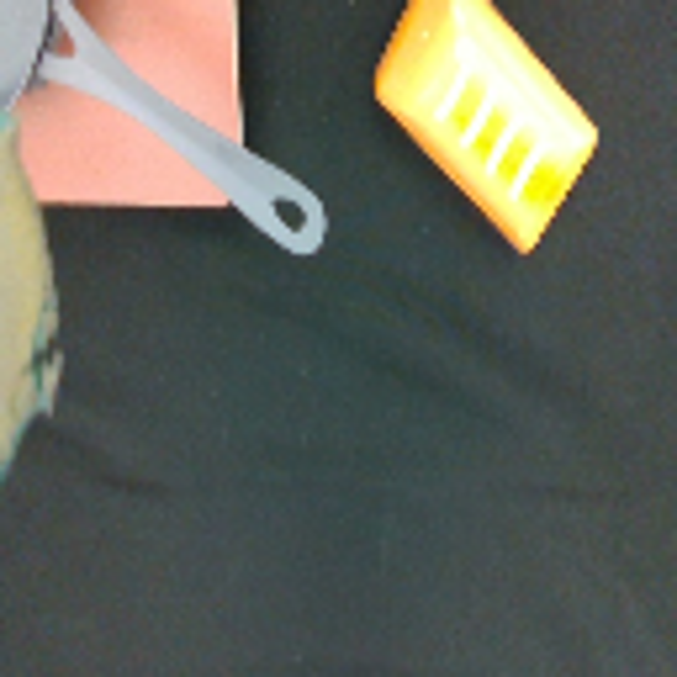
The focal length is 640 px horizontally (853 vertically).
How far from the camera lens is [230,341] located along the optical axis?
0.342m

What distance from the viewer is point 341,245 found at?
12.86 inches

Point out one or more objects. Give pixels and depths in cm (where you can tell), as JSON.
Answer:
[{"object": "grey pot handle", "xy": [224, 166], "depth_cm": 22.1}, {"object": "bread loaf", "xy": [18, 288]}]

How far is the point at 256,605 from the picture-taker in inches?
15.73

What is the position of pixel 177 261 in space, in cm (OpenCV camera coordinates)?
(-8.2, -3.1, 32.8)

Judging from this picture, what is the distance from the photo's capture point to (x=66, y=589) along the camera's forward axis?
392mm

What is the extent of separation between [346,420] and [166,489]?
10.8cm

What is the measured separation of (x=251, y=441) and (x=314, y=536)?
0.200ft

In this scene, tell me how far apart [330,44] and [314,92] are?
0.017 meters

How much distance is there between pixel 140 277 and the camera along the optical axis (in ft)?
1.083

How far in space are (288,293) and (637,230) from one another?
179 mm

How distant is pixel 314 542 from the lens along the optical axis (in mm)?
385

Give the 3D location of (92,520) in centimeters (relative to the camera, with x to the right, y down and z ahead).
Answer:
(-14.2, 7.7, 37.7)

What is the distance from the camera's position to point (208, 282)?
0.332 meters

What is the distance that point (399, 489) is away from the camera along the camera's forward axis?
1.230 feet
